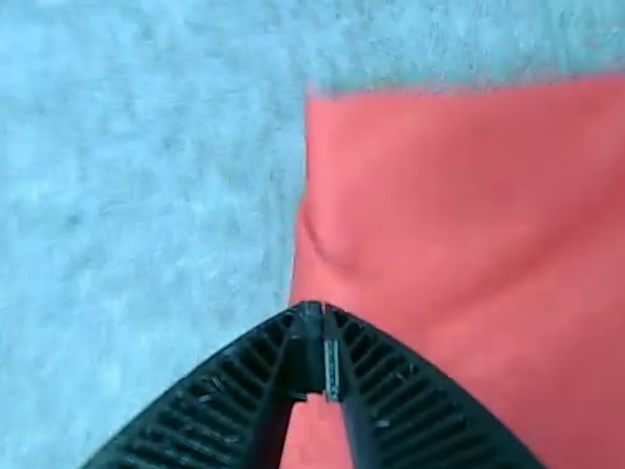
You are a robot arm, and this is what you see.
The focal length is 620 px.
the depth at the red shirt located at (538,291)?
about 7.4in
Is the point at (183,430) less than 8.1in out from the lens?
yes
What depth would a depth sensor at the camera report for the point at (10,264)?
about 7.8in
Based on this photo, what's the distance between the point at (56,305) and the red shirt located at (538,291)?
about 5.9in
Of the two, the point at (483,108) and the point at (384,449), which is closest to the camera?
the point at (384,449)
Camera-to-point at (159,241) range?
about 7.8in
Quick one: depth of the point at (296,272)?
about 7.7in
